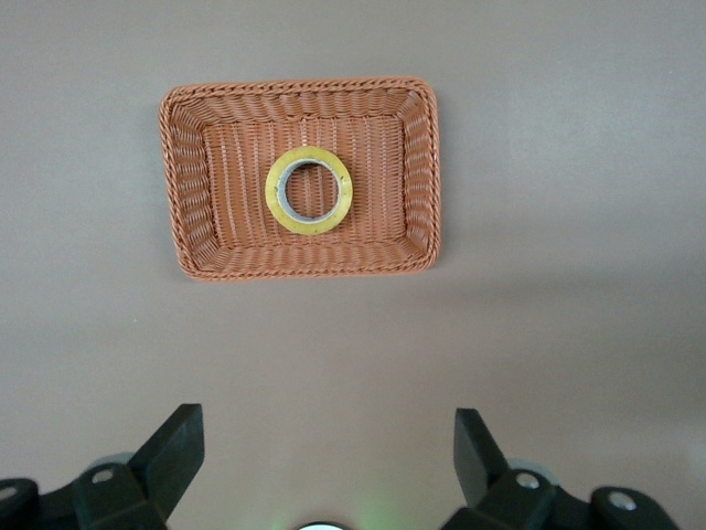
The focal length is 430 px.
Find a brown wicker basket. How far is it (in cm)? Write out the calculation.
Pixel: (226, 131)
Edge pixels: (167, 184), (438, 173)
Apparent size = √((438 − 167)² + (184 − 173)²) = 271 px
Physical size ≈ 34.4 cm
Depth = focal length × physical size ÷ apparent size = 430 × 34.4 ÷ 271 = 54.6 cm
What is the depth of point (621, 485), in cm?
70.1
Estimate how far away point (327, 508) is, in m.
0.699
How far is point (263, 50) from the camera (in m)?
0.570
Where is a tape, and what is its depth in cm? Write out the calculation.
Pixel: (305, 155)
Edge pixels: (284, 153), (333, 227)
Apparent size = √((333 − 284)² + (227 − 153)²) = 89 px
Physical size ≈ 11.2 cm
Depth = focal length × physical size ÷ apparent size = 430 × 11.2 ÷ 89 = 54.1 cm
